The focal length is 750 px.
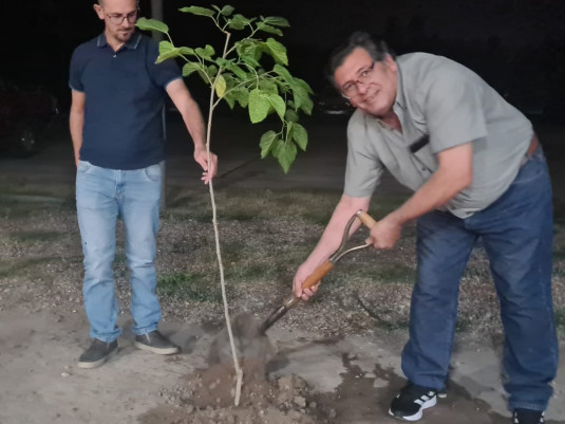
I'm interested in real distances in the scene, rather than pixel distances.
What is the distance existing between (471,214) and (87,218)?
183cm

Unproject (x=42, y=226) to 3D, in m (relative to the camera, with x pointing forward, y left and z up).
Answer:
(6.97, 2.23, -0.14)

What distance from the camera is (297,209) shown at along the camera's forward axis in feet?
25.9

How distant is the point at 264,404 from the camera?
130 inches

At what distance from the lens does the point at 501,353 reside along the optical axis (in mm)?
4063

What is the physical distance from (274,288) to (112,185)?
71.4 inches

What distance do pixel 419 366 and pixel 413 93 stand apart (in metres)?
1.31

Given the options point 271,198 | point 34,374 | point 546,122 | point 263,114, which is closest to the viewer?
point 263,114

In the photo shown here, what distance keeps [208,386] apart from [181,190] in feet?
18.7

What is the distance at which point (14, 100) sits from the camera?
11848mm

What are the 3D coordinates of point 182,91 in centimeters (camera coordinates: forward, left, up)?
(362, 48, 58)

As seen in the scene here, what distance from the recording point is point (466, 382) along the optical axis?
3738mm

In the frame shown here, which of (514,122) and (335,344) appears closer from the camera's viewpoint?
(514,122)

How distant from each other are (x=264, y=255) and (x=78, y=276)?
1470 mm

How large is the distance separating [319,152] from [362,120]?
35.9 ft

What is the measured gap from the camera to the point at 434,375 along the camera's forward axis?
3415 mm

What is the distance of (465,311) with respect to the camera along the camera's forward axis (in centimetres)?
472

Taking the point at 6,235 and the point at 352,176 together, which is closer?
the point at 352,176

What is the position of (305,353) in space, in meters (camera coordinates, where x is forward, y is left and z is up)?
(4.06, -0.13, -0.76)

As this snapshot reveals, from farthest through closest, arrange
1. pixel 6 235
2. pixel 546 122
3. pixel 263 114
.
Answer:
pixel 546 122 → pixel 6 235 → pixel 263 114

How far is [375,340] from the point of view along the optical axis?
13.9 ft

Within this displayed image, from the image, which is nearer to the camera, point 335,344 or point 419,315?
point 419,315

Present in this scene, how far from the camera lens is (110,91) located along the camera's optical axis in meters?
3.58
